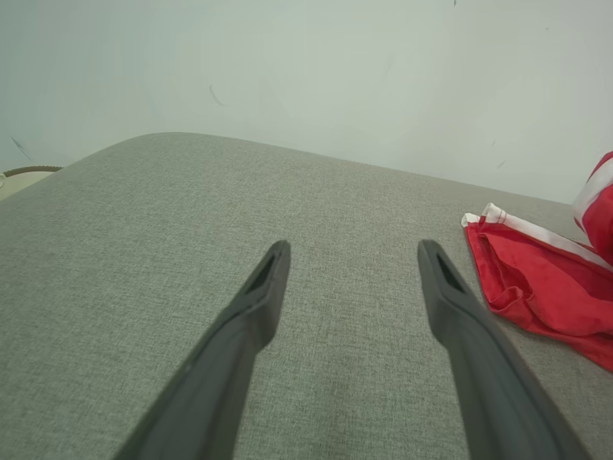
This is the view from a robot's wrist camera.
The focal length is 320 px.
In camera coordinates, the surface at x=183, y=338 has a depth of 19.5 cm.
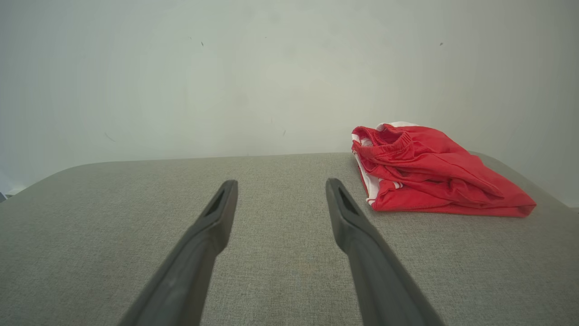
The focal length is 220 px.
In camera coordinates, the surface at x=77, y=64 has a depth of 52.6 cm.
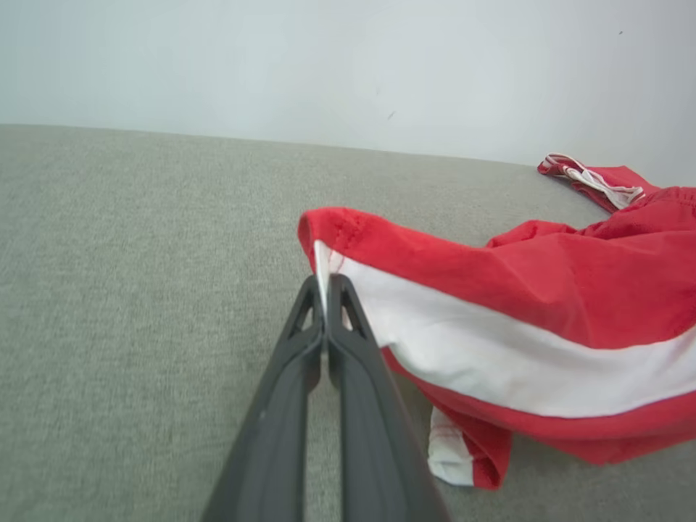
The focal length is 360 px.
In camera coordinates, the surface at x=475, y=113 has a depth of 60.8 cm.
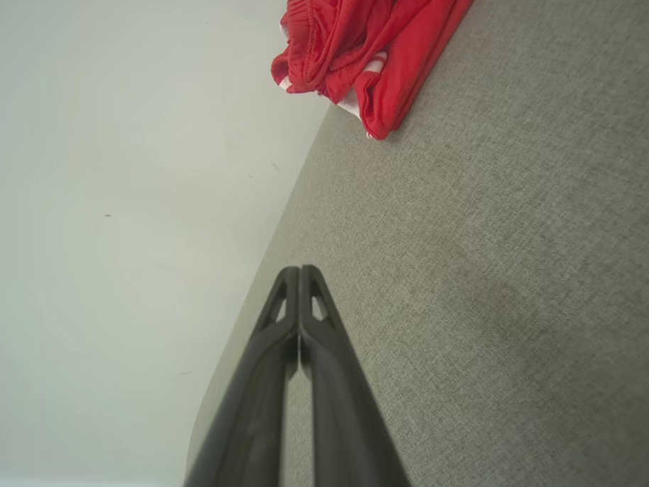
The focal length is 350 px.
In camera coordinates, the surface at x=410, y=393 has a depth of 16.3 cm.
